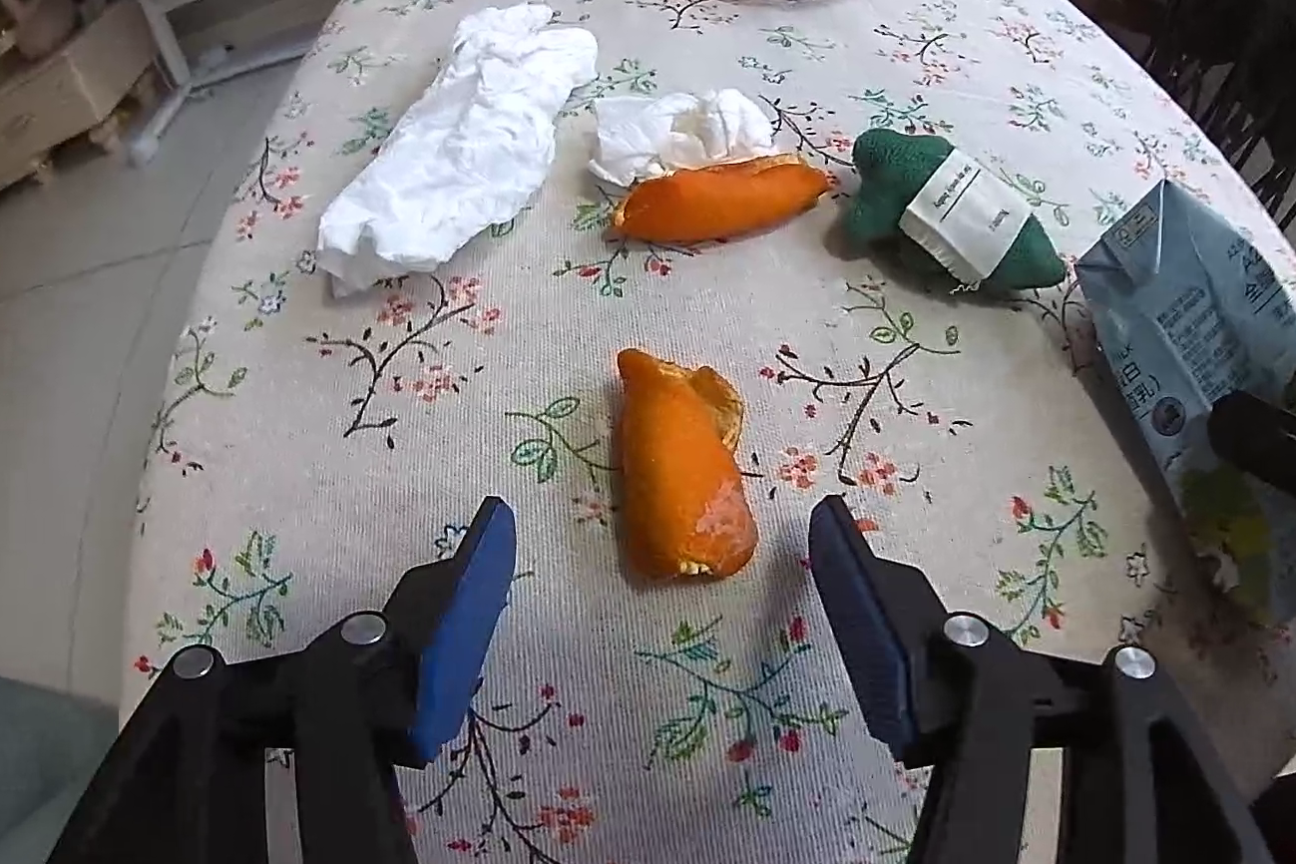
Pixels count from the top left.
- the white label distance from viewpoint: 15.1 centimeters.
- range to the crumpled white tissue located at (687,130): 17.2 centimeters.
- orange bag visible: No.
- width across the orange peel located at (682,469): 2.3 centimeters.
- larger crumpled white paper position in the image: (468,155)
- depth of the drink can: No drink can visible.
